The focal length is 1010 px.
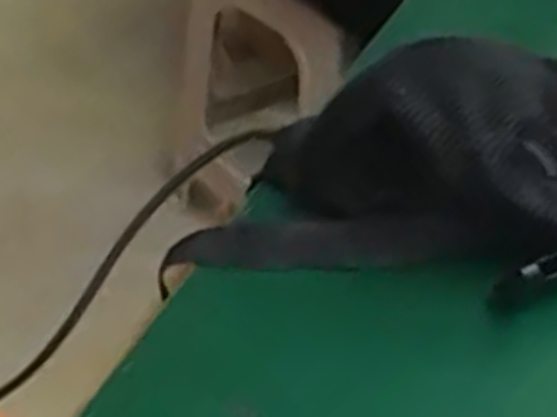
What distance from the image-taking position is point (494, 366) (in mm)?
431

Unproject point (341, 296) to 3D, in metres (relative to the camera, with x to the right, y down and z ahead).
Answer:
(0.029, 0.041, 0.468)

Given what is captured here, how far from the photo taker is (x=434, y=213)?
46.0 cm

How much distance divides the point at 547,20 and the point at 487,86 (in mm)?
344

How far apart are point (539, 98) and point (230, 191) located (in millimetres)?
1019

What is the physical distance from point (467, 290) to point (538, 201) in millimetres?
51

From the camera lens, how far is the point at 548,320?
0.441 meters

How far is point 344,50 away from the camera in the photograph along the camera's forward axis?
49.34 inches

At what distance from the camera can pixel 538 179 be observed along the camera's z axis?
449 millimetres

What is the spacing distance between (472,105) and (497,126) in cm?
1.7

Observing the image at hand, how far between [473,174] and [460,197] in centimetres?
1.2

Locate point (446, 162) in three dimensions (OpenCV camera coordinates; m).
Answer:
(0.074, -0.020, 0.440)

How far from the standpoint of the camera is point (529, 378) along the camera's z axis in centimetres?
42.6

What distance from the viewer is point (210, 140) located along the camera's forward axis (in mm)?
1537

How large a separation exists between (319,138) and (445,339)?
12.0 cm

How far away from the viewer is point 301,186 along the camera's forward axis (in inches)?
20.66

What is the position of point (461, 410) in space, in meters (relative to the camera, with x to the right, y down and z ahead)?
(0.076, 0.084, 0.413)

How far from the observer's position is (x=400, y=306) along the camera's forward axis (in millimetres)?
459
